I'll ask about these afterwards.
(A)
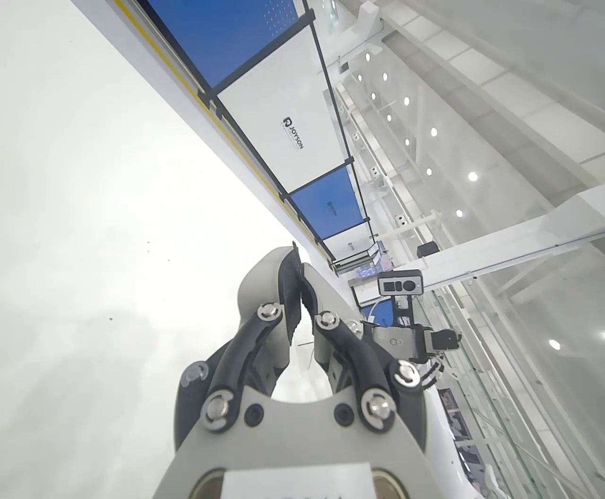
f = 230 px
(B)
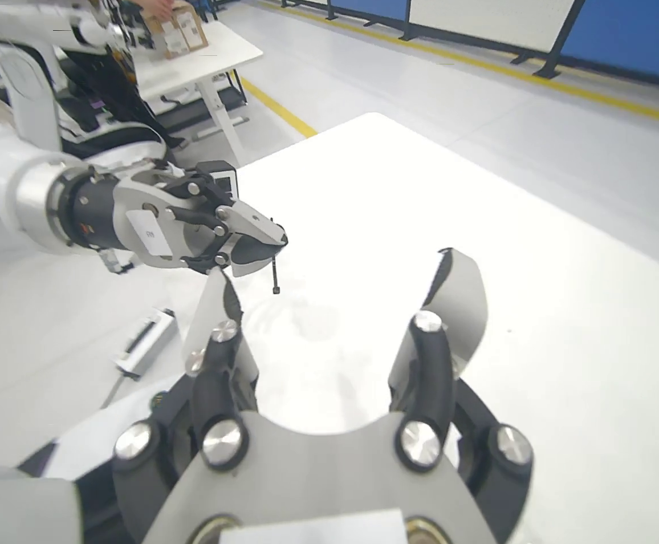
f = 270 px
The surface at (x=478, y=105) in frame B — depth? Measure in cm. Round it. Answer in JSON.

{"answer_cm": 161}

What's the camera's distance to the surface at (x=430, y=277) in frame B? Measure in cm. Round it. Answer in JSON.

{"answer_cm": 36}

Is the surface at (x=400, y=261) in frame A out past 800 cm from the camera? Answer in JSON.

{"answer": false}

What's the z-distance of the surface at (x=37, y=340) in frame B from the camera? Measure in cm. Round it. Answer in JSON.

{"answer_cm": 123}

